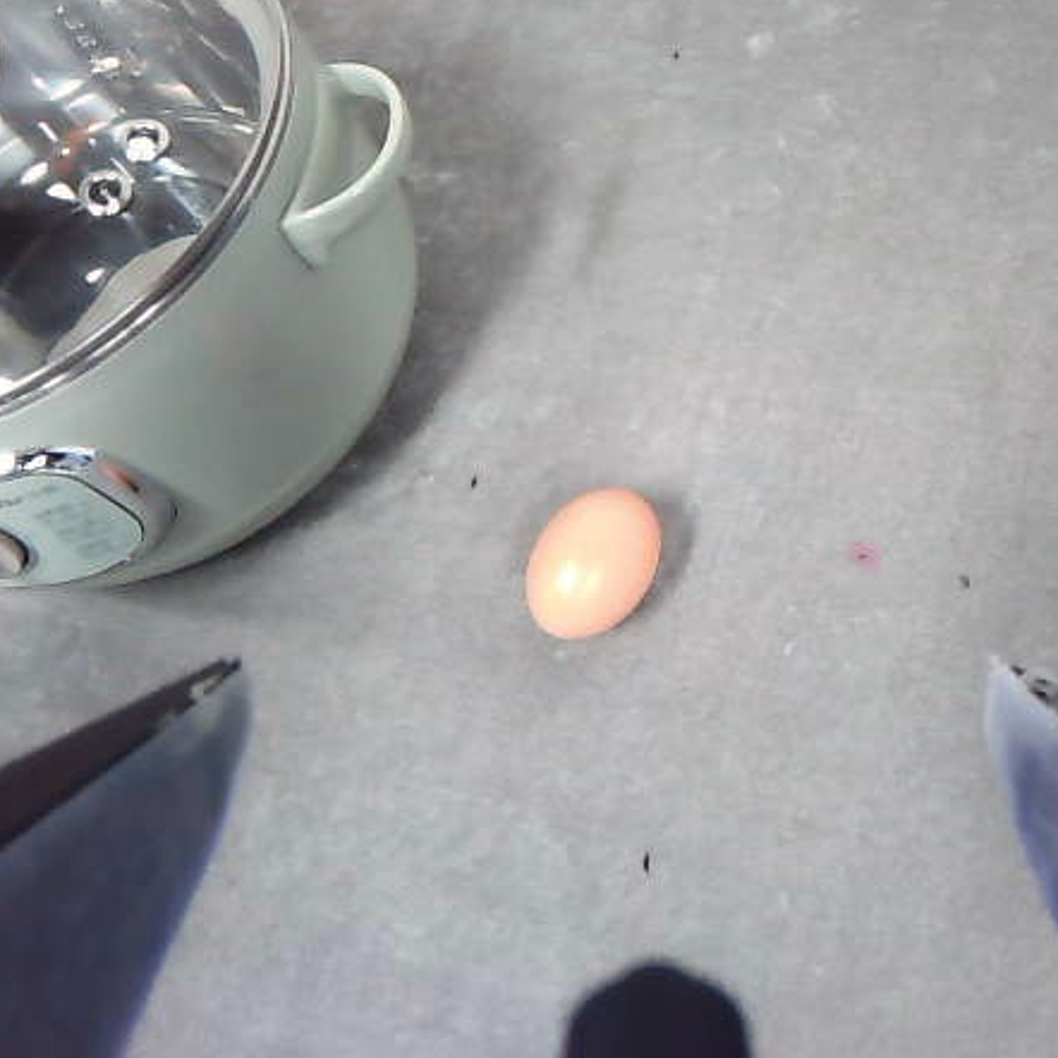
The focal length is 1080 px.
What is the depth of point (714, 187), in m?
0.48
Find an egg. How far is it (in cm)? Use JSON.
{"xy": [592, 561], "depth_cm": 37.6}
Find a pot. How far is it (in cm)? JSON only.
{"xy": [147, 388], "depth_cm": 34.4}
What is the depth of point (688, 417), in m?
0.44
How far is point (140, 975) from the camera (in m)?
0.09
